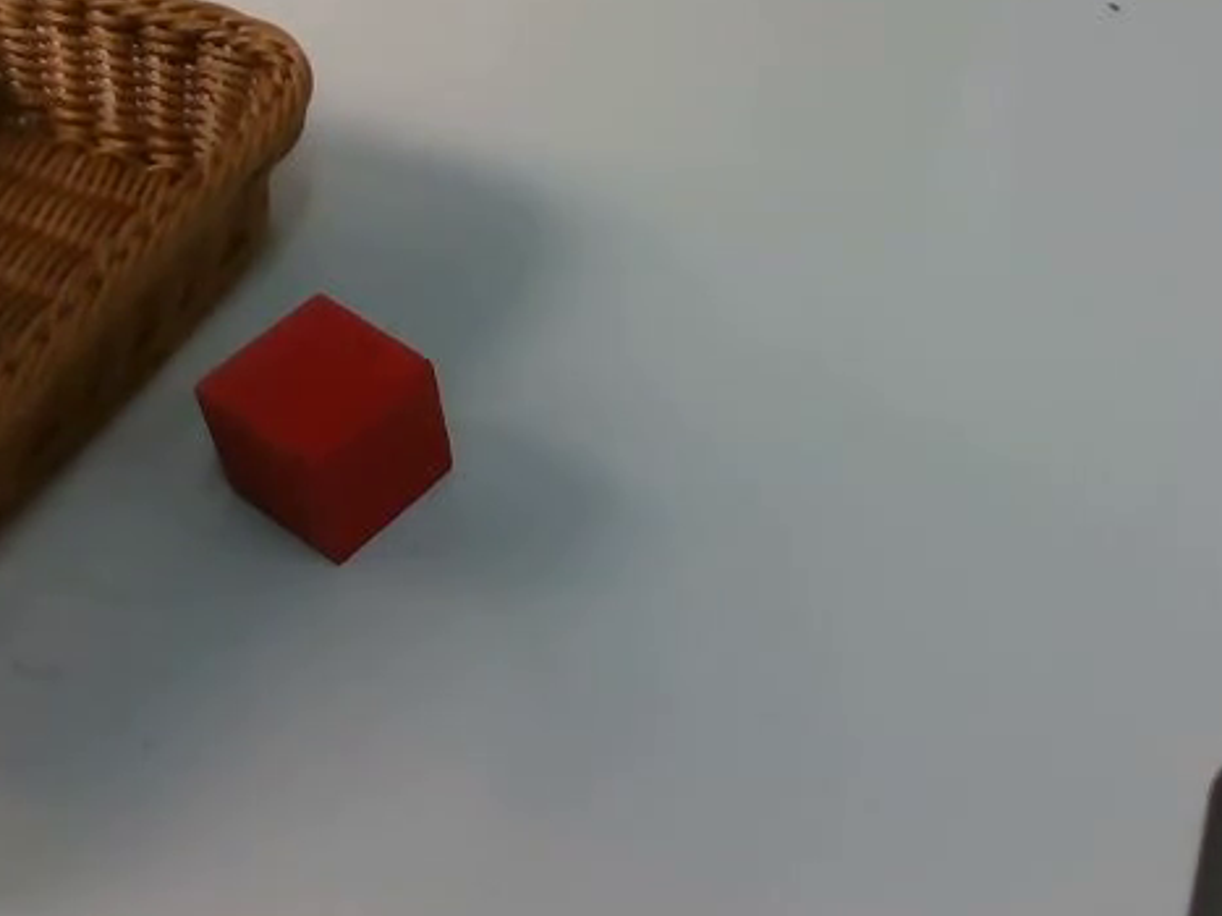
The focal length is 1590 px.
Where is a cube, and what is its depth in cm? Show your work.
Position in the image: (325, 412)
Edge pixels: (259, 338), (402, 509)
Size in pixels = √((402 − 259)² + (509 − 338)²) = 223 px
True size ≈ 6.6 cm
Distance from the camera = focal length × true size ÷ size in pixels = 1590 × 6.6 ÷ 223 = 47.1 cm
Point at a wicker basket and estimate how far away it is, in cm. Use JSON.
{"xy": [85, 126], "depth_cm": 60.3}
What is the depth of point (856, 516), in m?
0.491
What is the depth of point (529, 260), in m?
0.570
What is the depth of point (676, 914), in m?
0.405
